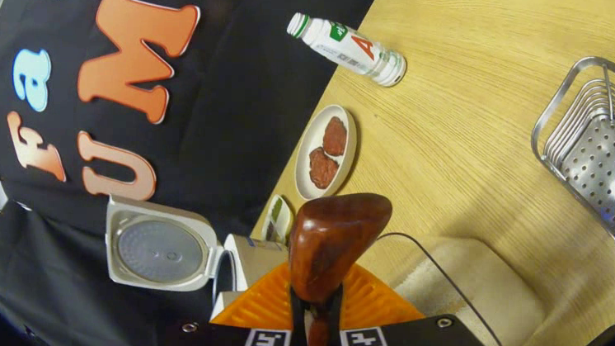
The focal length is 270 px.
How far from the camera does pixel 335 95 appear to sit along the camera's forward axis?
1.912 ft

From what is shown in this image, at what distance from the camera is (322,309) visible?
102 millimetres

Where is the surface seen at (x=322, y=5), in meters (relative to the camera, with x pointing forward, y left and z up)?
(0.518, -0.035, 0.456)

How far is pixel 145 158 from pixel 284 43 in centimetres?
56.3

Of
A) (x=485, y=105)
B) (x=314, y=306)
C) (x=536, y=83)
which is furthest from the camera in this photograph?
(x=485, y=105)

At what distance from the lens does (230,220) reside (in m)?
0.96

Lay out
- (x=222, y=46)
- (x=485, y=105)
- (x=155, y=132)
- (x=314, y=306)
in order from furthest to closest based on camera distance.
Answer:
(x=155, y=132) → (x=222, y=46) → (x=485, y=105) → (x=314, y=306)

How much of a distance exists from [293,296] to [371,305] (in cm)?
3.4

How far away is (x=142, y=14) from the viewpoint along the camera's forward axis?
43.6cm

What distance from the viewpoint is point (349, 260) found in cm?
9.3

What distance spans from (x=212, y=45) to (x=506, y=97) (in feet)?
2.01

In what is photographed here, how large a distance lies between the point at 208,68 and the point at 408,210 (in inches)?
22.74

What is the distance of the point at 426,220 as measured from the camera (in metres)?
0.28

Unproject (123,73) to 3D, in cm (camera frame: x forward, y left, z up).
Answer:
(52.6, 49.3, 27.5)

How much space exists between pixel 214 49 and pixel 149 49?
17.6 cm

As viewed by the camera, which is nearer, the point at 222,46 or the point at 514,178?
the point at 514,178

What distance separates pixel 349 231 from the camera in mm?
85

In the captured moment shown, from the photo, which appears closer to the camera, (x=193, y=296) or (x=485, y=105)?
(x=485, y=105)

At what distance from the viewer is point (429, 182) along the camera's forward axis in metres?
0.29

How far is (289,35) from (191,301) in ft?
4.16

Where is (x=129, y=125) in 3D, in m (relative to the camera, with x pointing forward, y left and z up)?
(0.626, 0.518, 0.137)

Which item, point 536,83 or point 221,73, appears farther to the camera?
point 221,73

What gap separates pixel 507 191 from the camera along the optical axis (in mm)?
192
